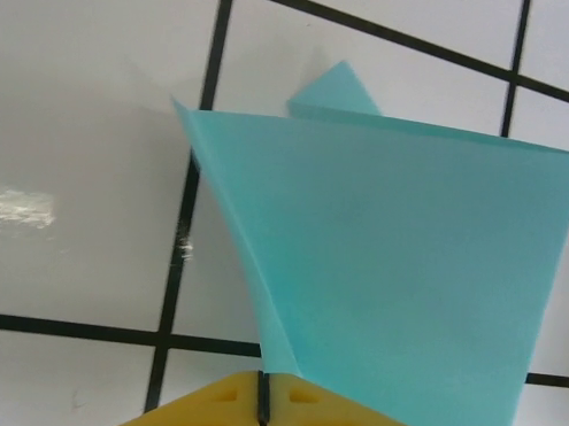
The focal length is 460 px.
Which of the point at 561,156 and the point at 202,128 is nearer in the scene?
the point at 202,128

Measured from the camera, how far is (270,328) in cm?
12.9

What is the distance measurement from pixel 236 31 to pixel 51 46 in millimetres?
48

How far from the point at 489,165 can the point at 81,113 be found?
0.410ft

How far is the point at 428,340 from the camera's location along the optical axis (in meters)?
0.145

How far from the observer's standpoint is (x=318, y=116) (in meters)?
0.133

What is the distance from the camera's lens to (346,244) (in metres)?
0.134

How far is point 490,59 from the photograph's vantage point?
6.12 inches

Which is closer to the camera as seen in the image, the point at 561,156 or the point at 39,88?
the point at 39,88

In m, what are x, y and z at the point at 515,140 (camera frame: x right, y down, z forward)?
(0.078, -0.024, 0.159)

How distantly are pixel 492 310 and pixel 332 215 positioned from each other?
0.221ft

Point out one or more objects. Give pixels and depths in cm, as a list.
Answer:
- paper plane (399, 262): 14.1 cm

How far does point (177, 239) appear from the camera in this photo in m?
0.121

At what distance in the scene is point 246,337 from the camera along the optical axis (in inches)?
4.99

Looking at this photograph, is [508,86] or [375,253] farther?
[508,86]

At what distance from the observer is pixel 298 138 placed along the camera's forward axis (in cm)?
12.9

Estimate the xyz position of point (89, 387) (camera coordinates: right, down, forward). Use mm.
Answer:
(-50, 45, 113)

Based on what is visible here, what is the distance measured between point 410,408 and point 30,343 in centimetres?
11.3
